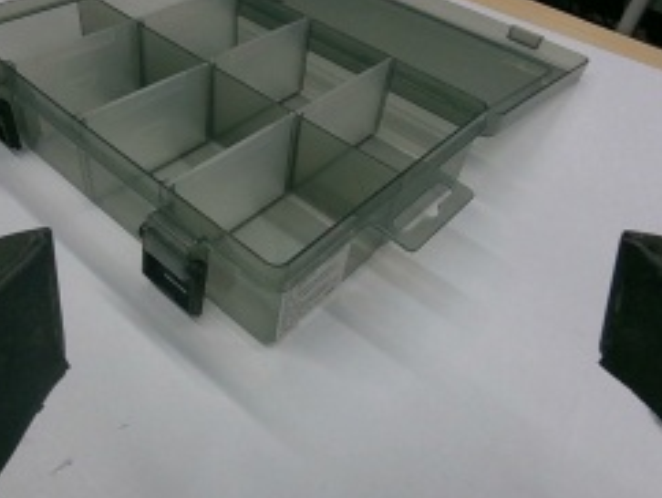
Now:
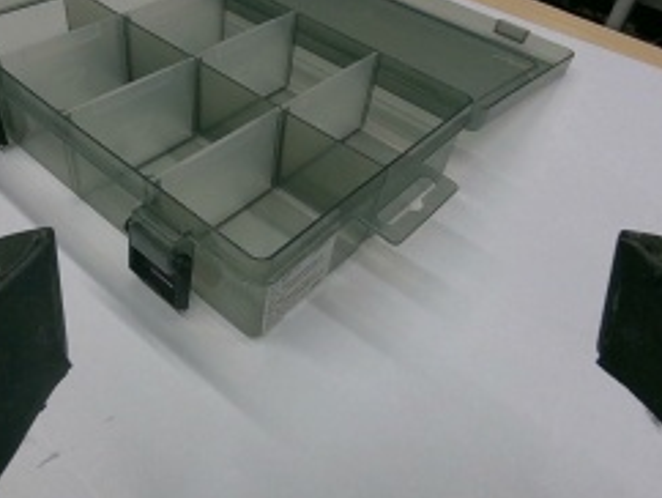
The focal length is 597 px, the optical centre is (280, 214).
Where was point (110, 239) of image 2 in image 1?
[124, 244]
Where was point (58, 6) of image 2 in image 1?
[72, 12]
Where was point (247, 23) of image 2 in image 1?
[260, 28]
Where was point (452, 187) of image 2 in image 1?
[468, 194]
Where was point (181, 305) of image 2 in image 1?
[195, 311]
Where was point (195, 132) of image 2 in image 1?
[208, 137]
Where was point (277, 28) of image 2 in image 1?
[291, 34]
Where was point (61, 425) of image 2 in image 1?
[74, 431]
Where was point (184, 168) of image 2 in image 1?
[198, 173]
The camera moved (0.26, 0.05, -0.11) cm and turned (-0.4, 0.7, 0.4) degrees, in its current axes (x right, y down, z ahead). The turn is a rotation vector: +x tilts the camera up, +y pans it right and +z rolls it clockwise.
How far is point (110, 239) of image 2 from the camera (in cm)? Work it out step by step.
Match in image 1: (124, 244)
Lens distortion: small
With the camera's turn undone = (124, 244) rotated by (0.4, -0.7, -0.4) degrees = (116, 241)
Parallax in x = 116 - 110 = 6 px, too small to triangulate
Depth: about 22.5 cm
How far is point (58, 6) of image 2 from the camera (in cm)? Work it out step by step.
Match in image 1: (72, 12)
Lens distortion: small
With the camera's turn undone = (72, 12) rotated by (0.4, -0.7, -0.4) degrees = (62, 8)
Parallax in x = 62 - 58 = 4 px, too small to triangulate
Depth: about 29.0 cm
